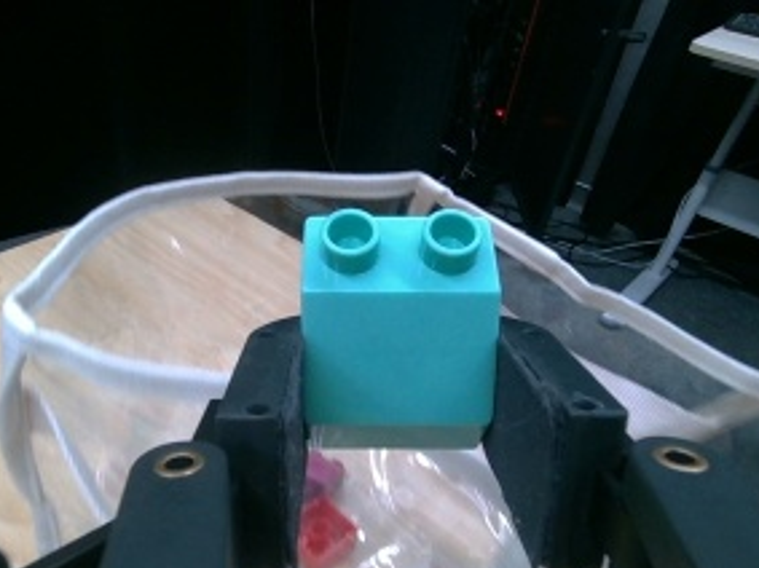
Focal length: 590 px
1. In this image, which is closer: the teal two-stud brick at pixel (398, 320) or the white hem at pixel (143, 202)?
The teal two-stud brick.
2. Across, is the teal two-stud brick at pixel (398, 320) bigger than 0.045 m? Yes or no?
No.
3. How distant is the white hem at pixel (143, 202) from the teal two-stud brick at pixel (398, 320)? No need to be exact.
18 cm.
